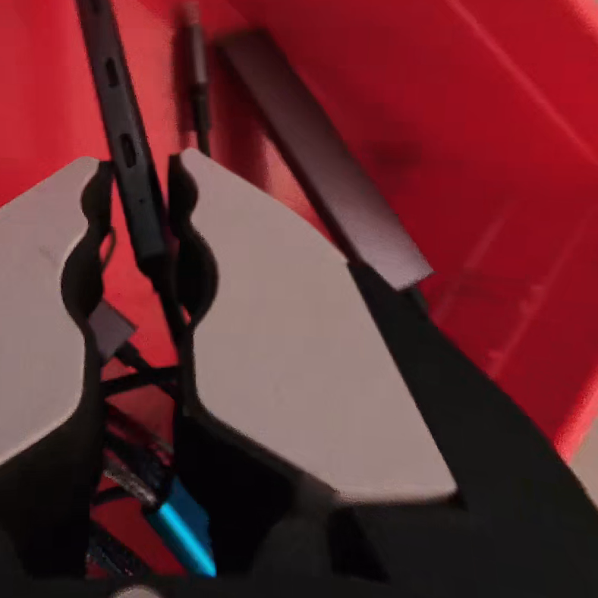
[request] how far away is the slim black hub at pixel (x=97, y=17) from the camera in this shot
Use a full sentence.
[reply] Looking through the camera, the slim black hub at pixel (x=97, y=17) is about 12.7 centimeters away.
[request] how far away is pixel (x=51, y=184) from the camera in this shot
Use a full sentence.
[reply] Looking through the camera, pixel (x=51, y=184) is about 10.7 centimeters away.
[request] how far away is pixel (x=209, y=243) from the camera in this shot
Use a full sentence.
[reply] Looking through the camera, pixel (x=209, y=243) is about 10.0 centimeters away.
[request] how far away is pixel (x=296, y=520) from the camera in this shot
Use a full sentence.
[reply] Looking through the camera, pixel (x=296, y=520) is about 6.8 centimeters away.
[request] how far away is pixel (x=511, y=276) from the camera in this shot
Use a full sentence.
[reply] Looking through the camera, pixel (x=511, y=276) is about 21.0 centimeters away.
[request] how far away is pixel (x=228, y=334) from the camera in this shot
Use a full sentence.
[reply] Looking through the camera, pixel (x=228, y=334) is about 8.6 centimeters away.
